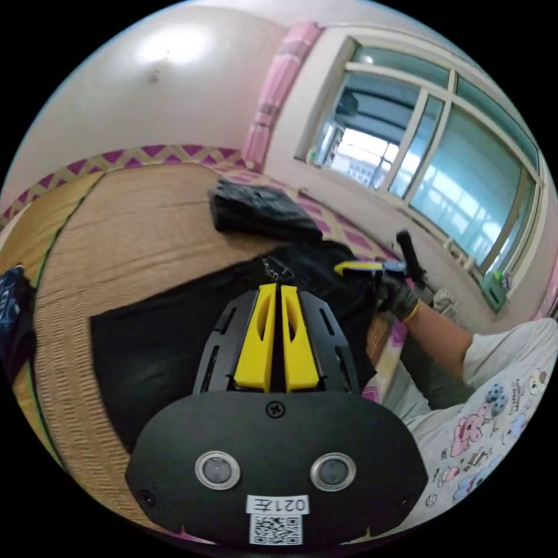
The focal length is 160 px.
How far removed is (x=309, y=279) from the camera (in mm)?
422

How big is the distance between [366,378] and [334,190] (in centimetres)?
139.9

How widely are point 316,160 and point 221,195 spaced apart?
1.364 metres

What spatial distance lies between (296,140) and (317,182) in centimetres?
52.6

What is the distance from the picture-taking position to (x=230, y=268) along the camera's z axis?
379mm

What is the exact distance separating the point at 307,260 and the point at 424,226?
1163 mm

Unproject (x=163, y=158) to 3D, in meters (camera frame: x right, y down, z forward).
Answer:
(-1.221, -1.269, 1.077)

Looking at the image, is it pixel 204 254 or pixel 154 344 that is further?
pixel 204 254

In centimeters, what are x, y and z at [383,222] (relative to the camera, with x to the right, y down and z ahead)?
(77.8, -47.0, 106.6)

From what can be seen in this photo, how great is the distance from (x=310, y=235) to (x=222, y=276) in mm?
354

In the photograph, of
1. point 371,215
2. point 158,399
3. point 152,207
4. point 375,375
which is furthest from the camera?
point 371,215

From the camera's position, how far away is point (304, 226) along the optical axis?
0.546m

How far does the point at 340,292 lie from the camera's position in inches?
16.48

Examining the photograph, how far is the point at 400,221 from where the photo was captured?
3.227 ft

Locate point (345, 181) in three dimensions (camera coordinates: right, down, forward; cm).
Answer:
(52.1, -85.2, 113.5)

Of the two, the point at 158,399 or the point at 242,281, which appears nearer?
the point at 158,399

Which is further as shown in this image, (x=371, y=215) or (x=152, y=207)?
(x=371, y=215)

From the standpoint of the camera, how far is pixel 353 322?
0.377 metres

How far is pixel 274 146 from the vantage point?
4.572ft

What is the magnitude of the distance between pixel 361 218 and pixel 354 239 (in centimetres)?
39.8

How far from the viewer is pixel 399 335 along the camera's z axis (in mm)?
421

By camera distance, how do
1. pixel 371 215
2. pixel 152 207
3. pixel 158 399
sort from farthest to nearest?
pixel 371 215 > pixel 152 207 > pixel 158 399

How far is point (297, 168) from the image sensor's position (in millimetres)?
1355
